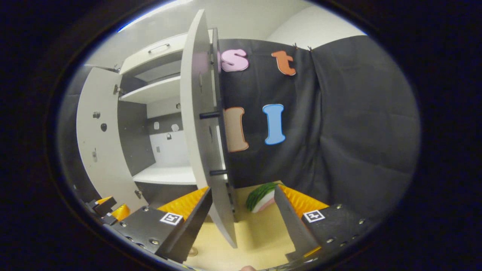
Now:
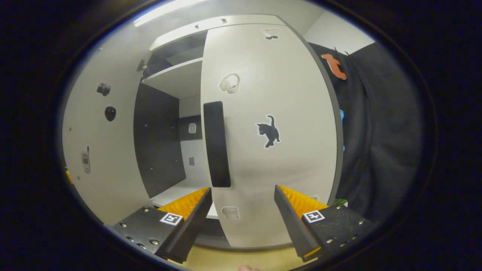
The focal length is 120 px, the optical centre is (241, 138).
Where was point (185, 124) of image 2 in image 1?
[152, 123]
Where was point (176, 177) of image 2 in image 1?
[148, 161]
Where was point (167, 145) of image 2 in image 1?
[140, 139]
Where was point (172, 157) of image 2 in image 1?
[144, 147]
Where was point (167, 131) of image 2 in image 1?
[139, 129]
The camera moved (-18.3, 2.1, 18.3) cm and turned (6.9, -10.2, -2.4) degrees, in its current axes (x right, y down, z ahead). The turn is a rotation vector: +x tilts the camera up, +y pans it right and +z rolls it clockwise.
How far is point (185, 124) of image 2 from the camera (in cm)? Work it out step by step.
Match in image 1: (152, 123)
Lens distortion: too large to triangulate
Depth by eye ≈ 51.8 cm
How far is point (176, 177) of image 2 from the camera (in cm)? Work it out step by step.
Match in image 1: (148, 161)
Lens distortion: too large to triangulate
Depth by eye ≈ 43.6 cm
